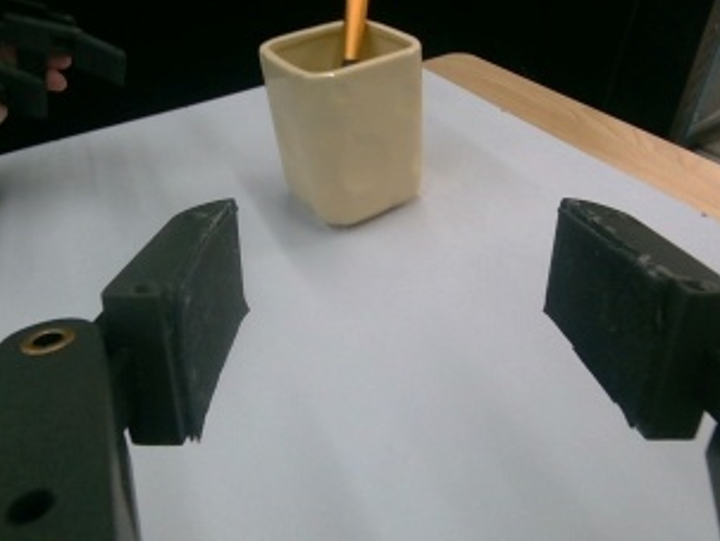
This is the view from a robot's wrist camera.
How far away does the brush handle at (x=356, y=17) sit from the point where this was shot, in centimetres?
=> Somewhere near 34.3 centimetres.
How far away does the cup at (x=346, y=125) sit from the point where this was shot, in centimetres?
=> Somewhere near 30.4 centimetres.
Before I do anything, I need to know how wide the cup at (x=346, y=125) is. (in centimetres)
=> Just about 9.4 centimetres.
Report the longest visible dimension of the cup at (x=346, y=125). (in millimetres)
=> close to 138 millimetres
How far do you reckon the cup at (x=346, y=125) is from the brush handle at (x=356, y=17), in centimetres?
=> ~9.0 centimetres
